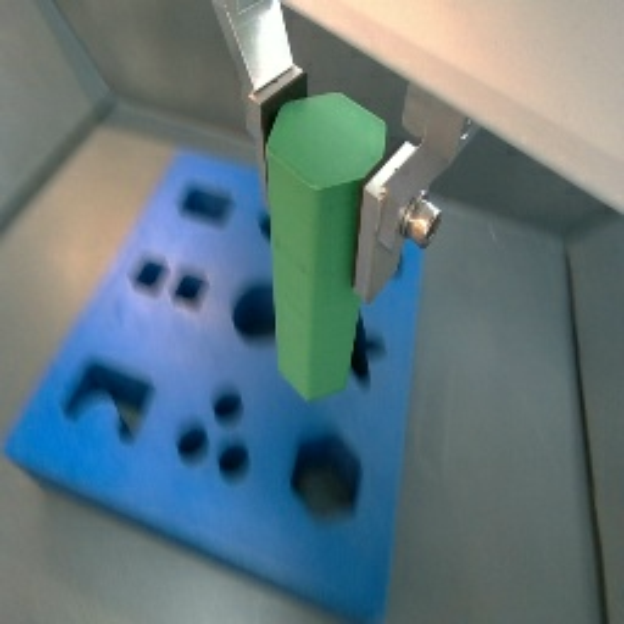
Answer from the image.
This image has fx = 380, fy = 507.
1. i need the depth for pixel x=561, y=556
25.4 centimetres
2. Please determine how far apart pixel x=371, y=466 and pixel x=84, y=376 are.
19.0 centimetres
3. From the camera, how far is pixel x=274, y=344?
26.1 centimetres
4. Camera-to-pixel x=264, y=52 range?
12.2 centimetres
